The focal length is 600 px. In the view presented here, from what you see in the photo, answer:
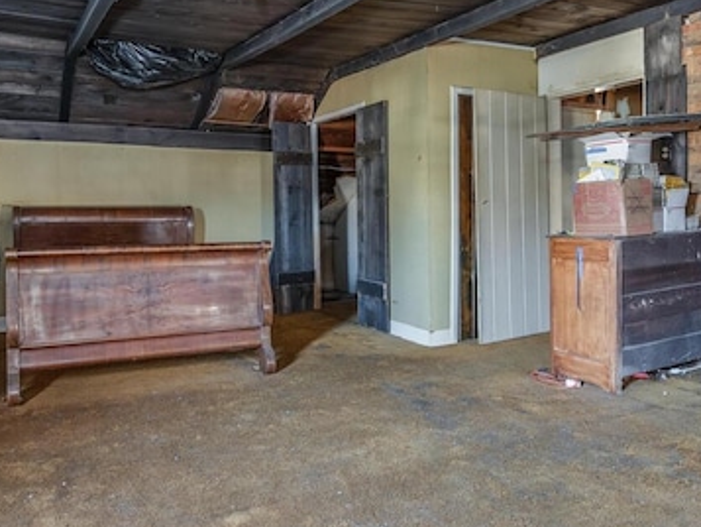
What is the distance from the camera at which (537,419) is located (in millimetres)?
2991

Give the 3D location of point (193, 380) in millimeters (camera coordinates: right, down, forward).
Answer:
(-953, 698, 3566)

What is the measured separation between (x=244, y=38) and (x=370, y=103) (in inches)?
49.2

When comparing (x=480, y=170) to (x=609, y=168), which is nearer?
(x=609, y=168)

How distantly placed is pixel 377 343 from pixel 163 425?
6.90ft

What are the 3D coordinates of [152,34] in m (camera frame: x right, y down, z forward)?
(-1.45, -1.67, 4.17)

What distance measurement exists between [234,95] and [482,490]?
411cm

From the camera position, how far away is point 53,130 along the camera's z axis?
200 inches

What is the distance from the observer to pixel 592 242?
11.3ft

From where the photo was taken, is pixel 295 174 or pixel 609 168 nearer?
pixel 609 168

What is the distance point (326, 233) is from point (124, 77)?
3237 mm

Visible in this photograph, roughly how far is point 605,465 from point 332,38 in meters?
3.41

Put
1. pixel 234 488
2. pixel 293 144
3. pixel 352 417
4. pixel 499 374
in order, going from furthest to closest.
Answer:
pixel 293 144 > pixel 499 374 > pixel 352 417 > pixel 234 488

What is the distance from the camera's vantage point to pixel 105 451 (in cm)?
252

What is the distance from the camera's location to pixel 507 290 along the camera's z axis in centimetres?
478

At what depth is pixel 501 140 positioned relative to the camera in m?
4.69

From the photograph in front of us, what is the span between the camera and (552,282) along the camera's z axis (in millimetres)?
3769

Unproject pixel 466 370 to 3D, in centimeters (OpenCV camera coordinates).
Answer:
(71, 66, 386)

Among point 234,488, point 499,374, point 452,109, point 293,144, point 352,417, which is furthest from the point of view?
point 293,144

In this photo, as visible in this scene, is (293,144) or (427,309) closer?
(427,309)

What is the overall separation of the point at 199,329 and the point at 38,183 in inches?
103

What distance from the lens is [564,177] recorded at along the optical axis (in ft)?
16.6

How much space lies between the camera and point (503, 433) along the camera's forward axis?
280 cm
